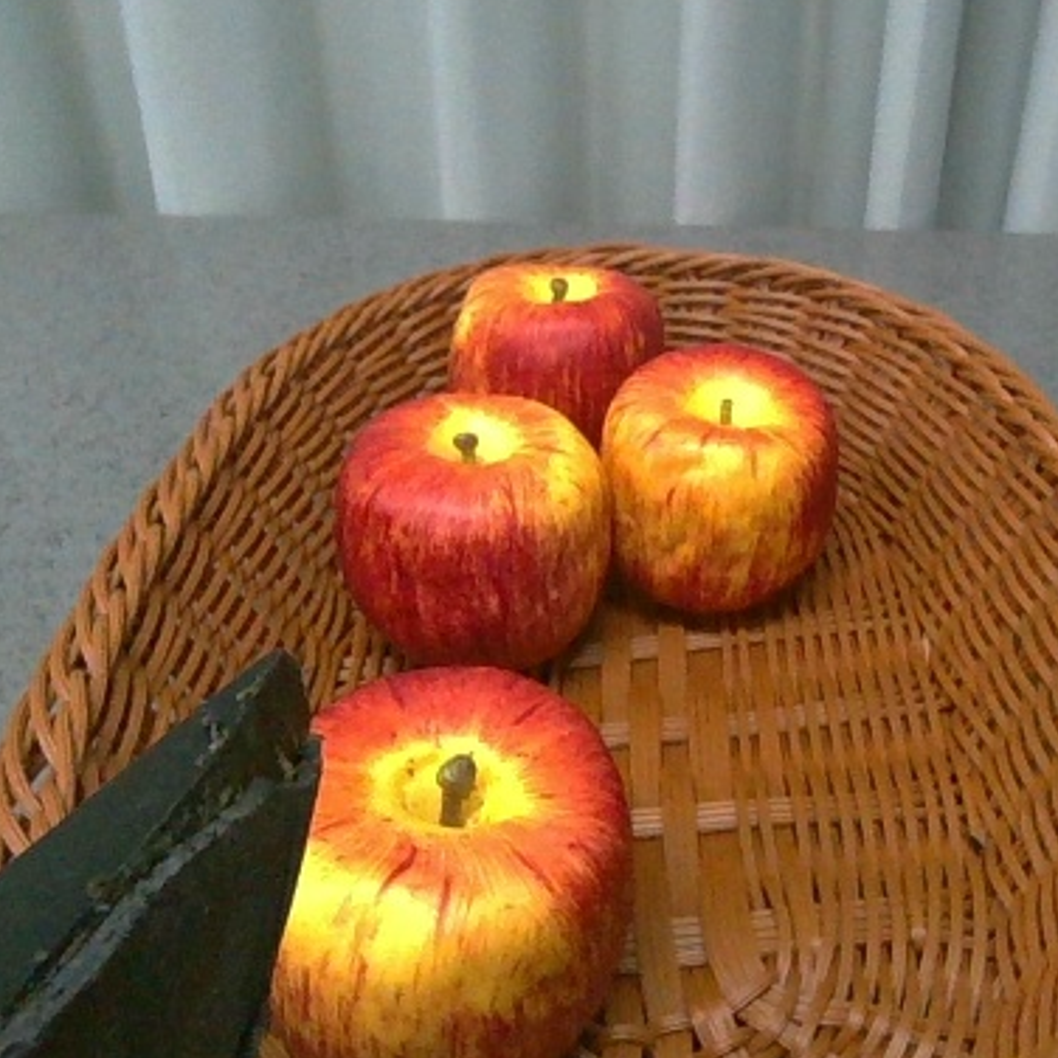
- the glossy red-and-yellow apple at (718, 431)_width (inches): 2.4
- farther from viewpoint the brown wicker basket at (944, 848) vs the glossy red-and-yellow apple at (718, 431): glossy red-and-yellow apple
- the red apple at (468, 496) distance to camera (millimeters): 264
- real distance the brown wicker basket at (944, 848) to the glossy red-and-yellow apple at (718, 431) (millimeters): 113
